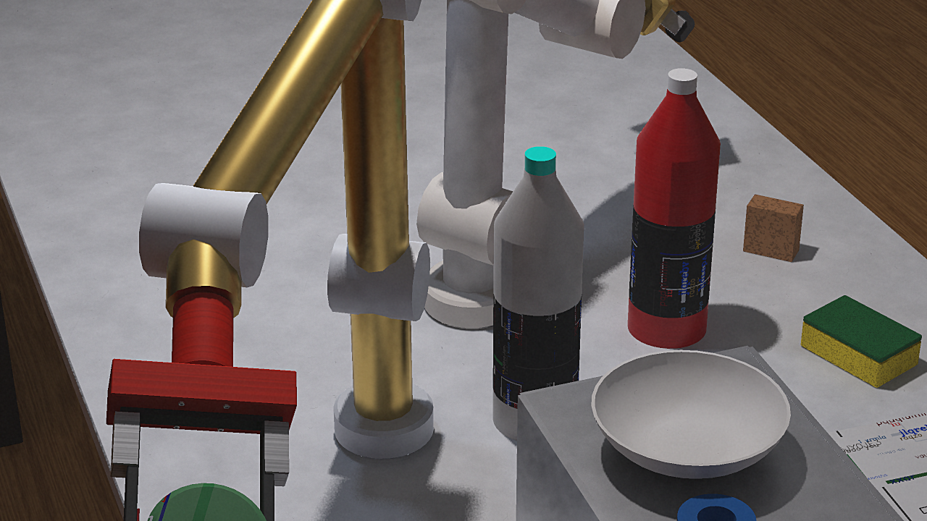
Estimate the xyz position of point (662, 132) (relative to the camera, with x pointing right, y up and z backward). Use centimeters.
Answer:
(20.6, 13.2, -197.4)

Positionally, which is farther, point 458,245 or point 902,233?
point 902,233

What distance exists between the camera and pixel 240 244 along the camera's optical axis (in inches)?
59.55

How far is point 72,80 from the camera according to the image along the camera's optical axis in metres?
2.669

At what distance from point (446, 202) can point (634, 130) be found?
52.8 centimetres

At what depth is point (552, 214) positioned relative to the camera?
1.822 m

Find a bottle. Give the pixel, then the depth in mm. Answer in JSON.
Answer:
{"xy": [535, 289], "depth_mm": 1846}

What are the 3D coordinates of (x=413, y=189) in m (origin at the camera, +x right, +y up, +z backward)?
(-0.062, 0.090, -2.399)

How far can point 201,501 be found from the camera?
1.343 meters

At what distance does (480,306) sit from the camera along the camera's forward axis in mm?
2106

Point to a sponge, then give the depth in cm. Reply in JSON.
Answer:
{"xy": [861, 341], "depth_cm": 203.1}

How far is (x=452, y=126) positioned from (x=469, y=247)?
0.138 m

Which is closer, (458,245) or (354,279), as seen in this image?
(354,279)

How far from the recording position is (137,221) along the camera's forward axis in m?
2.333

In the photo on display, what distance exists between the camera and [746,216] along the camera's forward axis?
2.241 m

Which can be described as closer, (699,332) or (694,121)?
(694,121)

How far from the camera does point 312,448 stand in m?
1.937

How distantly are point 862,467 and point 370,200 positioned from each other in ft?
1.859

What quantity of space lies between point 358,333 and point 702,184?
1.316 feet
